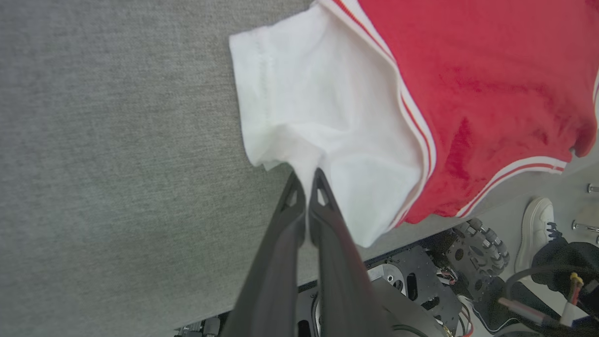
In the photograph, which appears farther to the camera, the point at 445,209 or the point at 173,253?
the point at 445,209

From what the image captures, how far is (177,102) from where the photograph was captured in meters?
0.109

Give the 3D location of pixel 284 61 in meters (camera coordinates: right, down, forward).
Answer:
(-0.008, -0.053, 0.117)

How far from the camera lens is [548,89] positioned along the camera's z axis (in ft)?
0.599

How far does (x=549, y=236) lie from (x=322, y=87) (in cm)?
105.3

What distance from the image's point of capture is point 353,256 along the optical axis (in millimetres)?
67

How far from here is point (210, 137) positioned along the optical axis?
118 millimetres

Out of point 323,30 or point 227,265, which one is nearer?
point 323,30

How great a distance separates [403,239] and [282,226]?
157 millimetres

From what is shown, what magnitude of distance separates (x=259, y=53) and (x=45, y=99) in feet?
0.301

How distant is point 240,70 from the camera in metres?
0.112

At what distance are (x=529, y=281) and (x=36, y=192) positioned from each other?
112.1 centimetres

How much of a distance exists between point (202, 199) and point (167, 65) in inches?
2.59

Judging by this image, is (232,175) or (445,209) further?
(445,209)

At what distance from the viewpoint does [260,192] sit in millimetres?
135

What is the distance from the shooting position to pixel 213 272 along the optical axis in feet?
0.458

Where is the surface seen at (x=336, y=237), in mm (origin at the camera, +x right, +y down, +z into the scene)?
(11, 21, 73)

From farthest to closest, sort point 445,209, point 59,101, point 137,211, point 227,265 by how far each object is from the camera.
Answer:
1. point 445,209
2. point 227,265
3. point 137,211
4. point 59,101

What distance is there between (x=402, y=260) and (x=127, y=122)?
0.492 meters

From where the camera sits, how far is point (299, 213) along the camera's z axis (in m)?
0.082

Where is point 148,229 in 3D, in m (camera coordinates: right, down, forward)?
(-0.075, 0.030, 0.119)

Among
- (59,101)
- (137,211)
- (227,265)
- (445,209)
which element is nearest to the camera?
(59,101)

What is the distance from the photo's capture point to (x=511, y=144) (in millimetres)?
193
